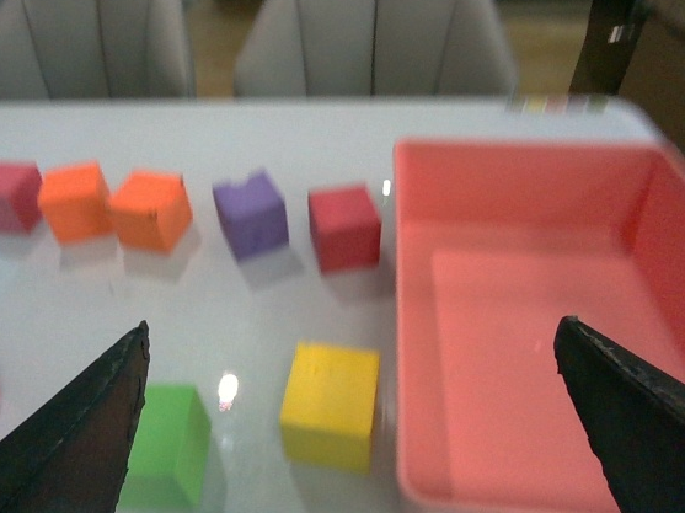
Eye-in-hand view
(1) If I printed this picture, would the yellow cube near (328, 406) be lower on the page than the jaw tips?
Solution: Yes.
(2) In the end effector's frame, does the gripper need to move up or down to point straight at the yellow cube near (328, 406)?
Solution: Down.
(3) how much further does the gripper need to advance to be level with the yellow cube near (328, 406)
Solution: About 15.0 cm.
